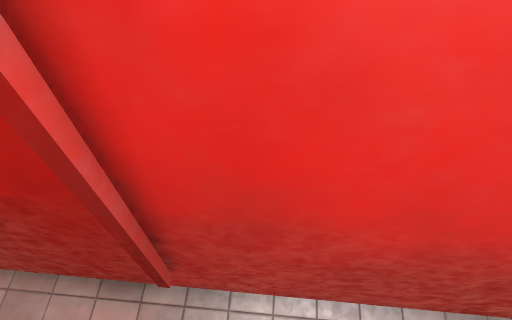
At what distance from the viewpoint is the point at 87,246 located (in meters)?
0.803

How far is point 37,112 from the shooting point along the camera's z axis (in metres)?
0.286

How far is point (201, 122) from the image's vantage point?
357 millimetres

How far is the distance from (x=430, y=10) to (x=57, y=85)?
0.317 m

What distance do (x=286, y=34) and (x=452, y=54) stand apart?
0.409 feet

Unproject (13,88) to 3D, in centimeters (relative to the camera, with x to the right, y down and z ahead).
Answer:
(-17.8, -5.3, 25.6)

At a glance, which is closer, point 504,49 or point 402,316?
point 504,49

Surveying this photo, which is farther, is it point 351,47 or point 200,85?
point 200,85

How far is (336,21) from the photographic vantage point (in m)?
0.243

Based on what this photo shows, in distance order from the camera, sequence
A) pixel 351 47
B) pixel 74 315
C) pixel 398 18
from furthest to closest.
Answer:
pixel 74 315
pixel 351 47
pixel 398 18

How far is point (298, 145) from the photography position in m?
0.379

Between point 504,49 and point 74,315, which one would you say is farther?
point 74,315

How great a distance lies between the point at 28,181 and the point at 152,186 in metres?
0.192

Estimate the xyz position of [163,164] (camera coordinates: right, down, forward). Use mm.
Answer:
(-117, 6, 440)

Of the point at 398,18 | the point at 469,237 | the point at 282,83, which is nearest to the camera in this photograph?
the point at 398,18

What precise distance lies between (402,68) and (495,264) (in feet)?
1.957

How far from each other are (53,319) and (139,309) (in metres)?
0.255

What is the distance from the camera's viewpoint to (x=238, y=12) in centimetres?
24.3

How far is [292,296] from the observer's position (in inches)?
44.09

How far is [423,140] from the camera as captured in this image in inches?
13.88

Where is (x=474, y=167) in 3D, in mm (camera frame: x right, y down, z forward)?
(243, 8, 388)

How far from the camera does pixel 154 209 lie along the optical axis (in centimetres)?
57.3

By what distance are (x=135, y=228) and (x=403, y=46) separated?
47.8cm
